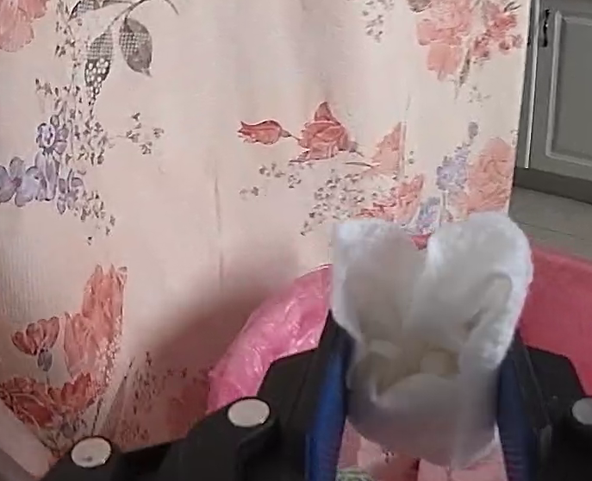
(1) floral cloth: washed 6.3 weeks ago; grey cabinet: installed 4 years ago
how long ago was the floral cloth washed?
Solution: 6.3 weeks ago
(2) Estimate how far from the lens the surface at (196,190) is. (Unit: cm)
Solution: 32.1 cm.
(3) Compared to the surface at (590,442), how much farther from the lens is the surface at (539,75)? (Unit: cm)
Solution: 154.6 cm.
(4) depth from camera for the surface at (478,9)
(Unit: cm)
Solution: 50.3 cm.
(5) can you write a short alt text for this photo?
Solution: a gripper holds a wad of white tissue in front of a flowery pink cloth.
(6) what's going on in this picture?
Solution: a black and blue gripper is holding a crumpled white tissue over something lined with pink plastic, next to a floral cloth.
